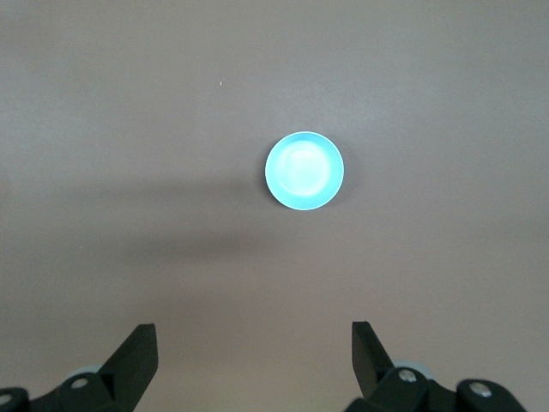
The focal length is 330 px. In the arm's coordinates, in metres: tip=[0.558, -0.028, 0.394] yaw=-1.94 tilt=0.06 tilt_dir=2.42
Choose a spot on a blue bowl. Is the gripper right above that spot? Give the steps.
Blue bowl: pixel (304, 167)
Spot straight below the gripper: (272, 201)
Gap right in the image ≈ 0.052 m
Gap up in the image ≈ 0.057 m
Image right, in the arm's axes = (cos(yaw), sin(yaw)) = (cos(-1.94), sin(-1.94)) = (-0.361, -0.933)
Image up, in the arm's axes = (-sin(yaw), cos(yaw)) = (0.933, -0.361)
Move = gap right × image right + gap up × image up = 0.052 × (-0.361, -0.933) + 0.057 × (0.933, -0.361) = (0.034, -0.069) m
Target = tip + move = (0.558, -0.028) + (0.034, -0.069) = (0.592, -0.097) m
Distance to move = √(0.034² + (-0.069)²) = 0.077 m
Lined up (within 0.02 m)? 0.077 ≥ 0.02, so no
